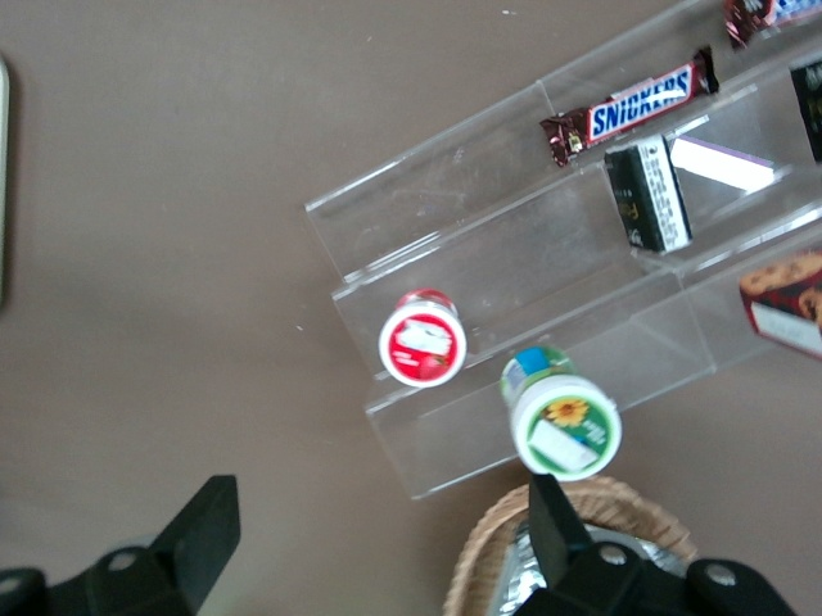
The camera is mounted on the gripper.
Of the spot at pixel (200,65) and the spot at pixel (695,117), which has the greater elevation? spot at pixel (695,117)
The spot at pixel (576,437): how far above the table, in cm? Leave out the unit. 23.3
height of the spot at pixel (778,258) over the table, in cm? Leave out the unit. 15.1
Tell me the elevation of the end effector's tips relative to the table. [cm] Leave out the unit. 33.4
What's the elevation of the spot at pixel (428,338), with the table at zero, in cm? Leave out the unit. 17.3
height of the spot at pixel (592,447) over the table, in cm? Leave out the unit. 23.3
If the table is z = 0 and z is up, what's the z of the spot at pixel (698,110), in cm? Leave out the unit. 2.2
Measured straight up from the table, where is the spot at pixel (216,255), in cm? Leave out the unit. 0.0
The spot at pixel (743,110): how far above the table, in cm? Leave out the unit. 1.9
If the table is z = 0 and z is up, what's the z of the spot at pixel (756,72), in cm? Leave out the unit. 1.6
